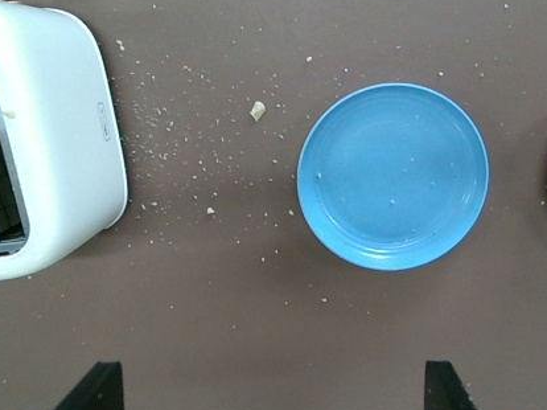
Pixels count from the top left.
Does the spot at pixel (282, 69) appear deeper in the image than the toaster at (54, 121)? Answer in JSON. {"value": true}
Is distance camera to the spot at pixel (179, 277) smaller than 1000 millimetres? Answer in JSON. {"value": true}
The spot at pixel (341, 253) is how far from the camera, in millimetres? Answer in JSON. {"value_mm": 546}
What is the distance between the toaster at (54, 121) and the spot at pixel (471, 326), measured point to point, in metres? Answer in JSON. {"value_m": 0.480}
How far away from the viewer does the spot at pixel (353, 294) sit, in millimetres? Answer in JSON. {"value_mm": 581}
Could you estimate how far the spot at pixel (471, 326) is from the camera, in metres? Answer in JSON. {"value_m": 0.580}
